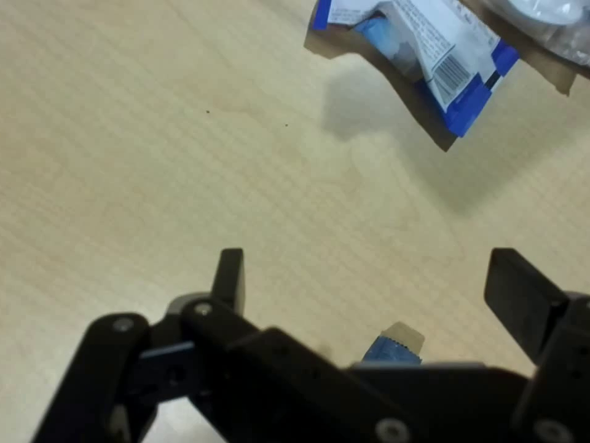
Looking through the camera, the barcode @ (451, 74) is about 11.1 inches away.
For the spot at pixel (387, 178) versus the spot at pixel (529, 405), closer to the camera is the spot at pixel (529, 405).
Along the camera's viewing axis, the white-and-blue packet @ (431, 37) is 10.8 inches out.
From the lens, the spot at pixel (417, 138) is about 11.9 inches away.
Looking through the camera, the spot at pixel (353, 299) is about 12.1 inches away.
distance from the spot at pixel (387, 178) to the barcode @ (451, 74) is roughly 2.9 inches
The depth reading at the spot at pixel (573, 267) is 12.2 inches.
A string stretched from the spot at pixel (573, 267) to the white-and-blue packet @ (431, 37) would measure 7.1 inches.
